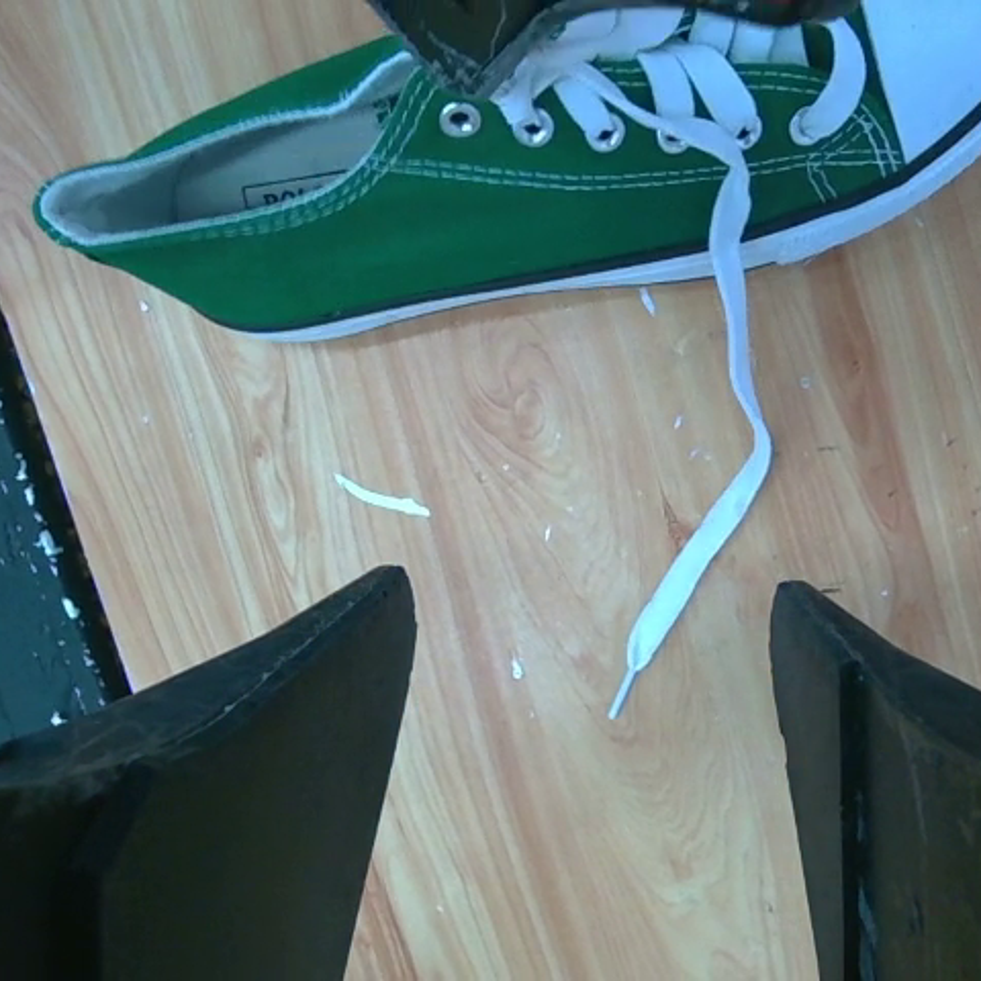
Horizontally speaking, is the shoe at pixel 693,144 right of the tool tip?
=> yes
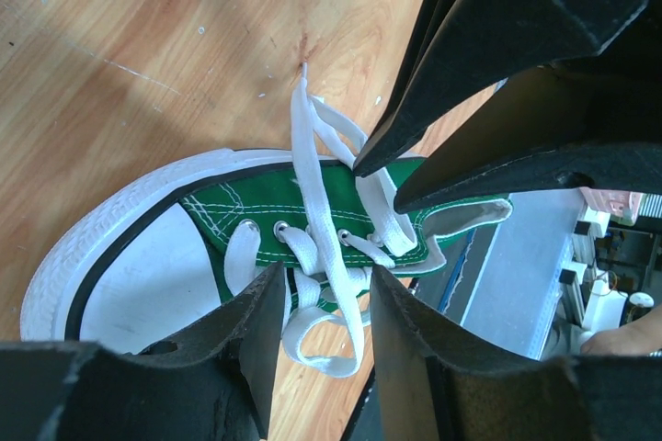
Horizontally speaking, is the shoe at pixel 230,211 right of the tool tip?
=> no
